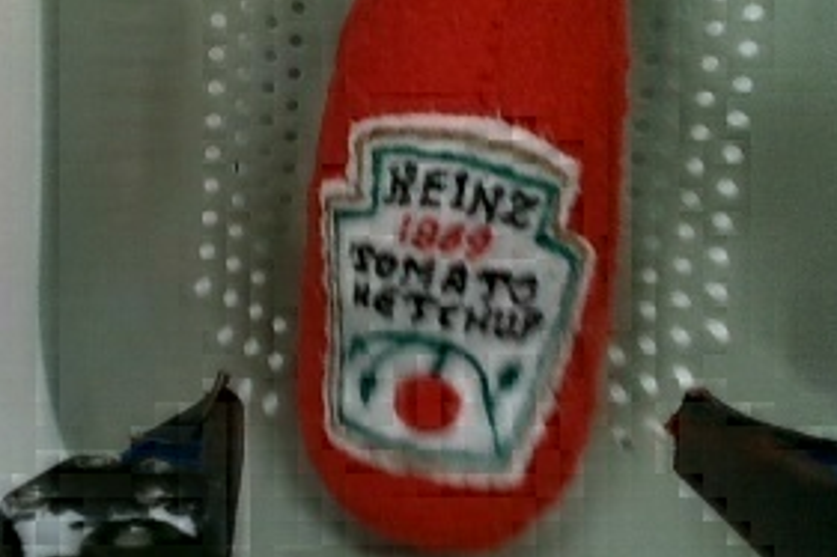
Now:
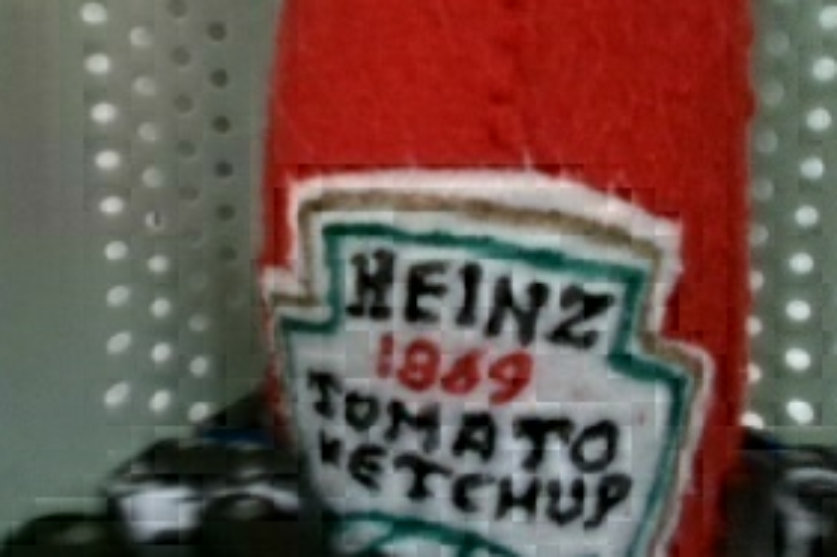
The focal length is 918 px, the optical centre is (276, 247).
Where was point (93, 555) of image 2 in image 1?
on the gripper
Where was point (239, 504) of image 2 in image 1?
on the gripper
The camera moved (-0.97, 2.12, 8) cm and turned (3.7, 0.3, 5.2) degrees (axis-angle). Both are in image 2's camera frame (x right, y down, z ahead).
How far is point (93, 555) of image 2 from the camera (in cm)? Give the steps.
Same point in image 1: it moves with the camera, so can't triangulate
Estimated depth ~ 9.9 cm
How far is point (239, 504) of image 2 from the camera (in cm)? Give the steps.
Same point in image 1: it moves with the camera, so can't triangulate
Estimated depth ~ 11.1 cm
